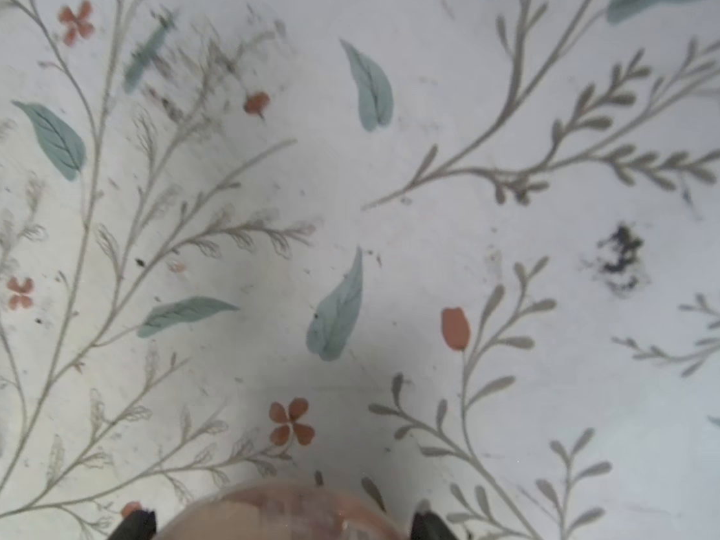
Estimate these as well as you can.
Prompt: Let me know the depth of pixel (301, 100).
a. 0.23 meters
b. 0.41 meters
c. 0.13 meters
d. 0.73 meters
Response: c. 0.13 meters

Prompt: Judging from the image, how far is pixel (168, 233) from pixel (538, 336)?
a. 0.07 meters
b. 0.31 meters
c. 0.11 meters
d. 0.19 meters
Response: c. 0.11 meters

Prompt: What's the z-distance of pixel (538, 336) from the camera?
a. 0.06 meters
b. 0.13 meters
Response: b. 0.13 meters

